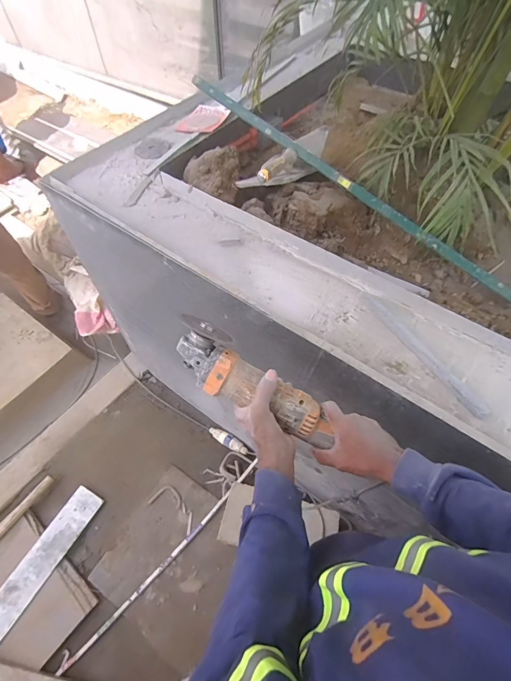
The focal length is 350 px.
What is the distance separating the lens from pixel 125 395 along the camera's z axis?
5.181 feet

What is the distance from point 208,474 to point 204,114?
4.259 ft

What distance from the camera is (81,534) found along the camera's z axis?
1.27 metres

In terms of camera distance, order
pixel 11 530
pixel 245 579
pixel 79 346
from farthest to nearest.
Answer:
pixel 79 346 > pixel 11 530 > pixel 245 579

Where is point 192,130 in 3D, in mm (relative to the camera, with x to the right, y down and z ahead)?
(-190, -637, 1047)

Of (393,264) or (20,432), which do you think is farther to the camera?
(20,432)

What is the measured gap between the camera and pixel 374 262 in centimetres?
94.5

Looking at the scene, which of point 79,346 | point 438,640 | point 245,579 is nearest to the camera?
point 438,640

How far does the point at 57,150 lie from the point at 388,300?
2400 mm

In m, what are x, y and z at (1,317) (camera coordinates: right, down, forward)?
(-1.325, -0.122, 1.808)

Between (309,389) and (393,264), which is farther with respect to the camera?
(393,264)

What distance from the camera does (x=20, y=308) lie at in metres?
1.85

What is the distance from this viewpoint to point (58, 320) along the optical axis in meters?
1.91

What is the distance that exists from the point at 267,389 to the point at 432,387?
31.5 cm

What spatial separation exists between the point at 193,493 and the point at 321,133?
4.262 ft

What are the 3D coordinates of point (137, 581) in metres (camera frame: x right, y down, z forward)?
(-0.408, 0.838, 1.201)

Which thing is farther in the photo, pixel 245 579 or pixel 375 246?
pixel 375 246

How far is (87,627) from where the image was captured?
1.13 metres

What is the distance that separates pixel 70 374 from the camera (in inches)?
70.61

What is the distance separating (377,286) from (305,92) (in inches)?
40.64

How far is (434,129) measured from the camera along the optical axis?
85.3cm

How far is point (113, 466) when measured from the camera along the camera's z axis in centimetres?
141.7

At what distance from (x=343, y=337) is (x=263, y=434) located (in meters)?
0.29
